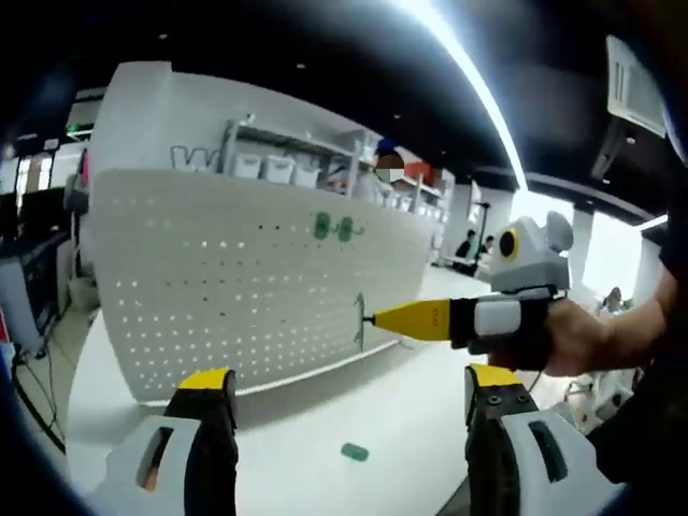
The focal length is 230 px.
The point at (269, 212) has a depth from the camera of 30 cm.
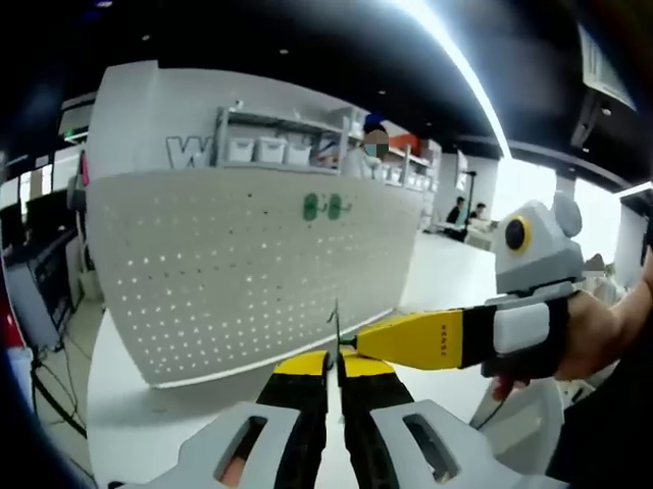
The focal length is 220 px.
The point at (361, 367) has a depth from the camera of 8 cm.
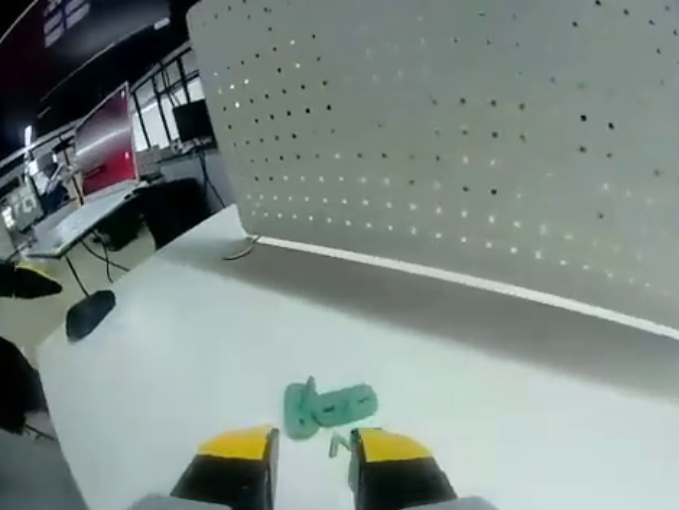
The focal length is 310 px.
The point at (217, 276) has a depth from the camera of 38 cm.
